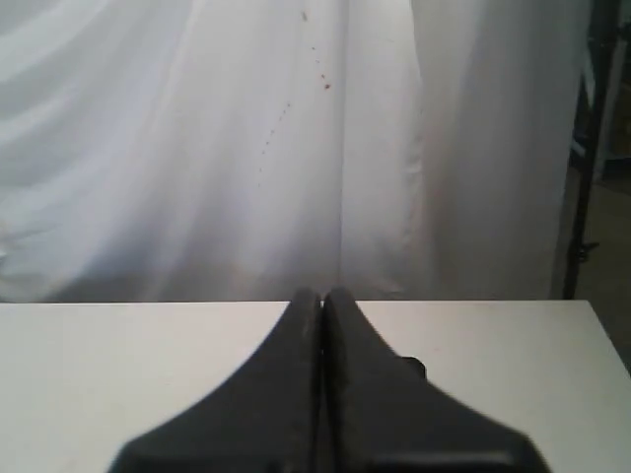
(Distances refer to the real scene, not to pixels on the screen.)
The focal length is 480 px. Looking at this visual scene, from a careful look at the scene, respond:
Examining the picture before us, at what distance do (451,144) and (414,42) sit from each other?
7.03 inches

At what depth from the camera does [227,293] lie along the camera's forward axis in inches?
39.71

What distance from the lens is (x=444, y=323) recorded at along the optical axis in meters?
0.731

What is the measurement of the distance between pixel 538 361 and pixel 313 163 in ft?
1.523

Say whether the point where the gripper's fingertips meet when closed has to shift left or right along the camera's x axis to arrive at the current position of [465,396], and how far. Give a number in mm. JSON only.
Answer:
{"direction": "right", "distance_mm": 186}

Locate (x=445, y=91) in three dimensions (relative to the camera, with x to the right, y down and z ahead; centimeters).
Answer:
(21.2, -20.3, 79.1)

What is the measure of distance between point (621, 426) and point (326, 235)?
519 mm

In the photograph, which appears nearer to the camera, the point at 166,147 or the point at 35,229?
the point at 166,147

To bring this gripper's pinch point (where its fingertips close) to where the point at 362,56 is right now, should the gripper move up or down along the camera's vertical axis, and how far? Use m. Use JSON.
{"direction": "up", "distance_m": 0.284}

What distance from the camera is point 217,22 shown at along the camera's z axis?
2.564 feet

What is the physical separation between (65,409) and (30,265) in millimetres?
481

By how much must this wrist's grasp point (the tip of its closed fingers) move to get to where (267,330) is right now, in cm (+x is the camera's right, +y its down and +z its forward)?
(-7.5, 14.6, 64.3)

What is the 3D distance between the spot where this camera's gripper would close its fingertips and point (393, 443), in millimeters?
67

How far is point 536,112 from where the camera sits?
81.2cm

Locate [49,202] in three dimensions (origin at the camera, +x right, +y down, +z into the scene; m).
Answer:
(-0.515, -0.026, 0.956)

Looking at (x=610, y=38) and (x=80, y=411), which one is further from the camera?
(x=610, y=38)

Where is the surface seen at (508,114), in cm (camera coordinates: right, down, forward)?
(32.2, -16.8, 81.1)

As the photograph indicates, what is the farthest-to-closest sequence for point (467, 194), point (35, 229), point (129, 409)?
point (35, 229), point (467, 194), point (129, 409)

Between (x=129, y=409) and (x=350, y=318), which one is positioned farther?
(x=129, y=409)

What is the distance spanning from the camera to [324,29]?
0.761 m

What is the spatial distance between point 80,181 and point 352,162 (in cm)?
52.0

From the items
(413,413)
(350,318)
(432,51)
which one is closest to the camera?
(413,413)

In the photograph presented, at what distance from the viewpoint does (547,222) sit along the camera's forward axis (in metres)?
0.875

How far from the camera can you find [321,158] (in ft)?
2.793

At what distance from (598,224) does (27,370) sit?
229.2cm

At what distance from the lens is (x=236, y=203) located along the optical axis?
930 millimetres

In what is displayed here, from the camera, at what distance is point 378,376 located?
76 millimetres
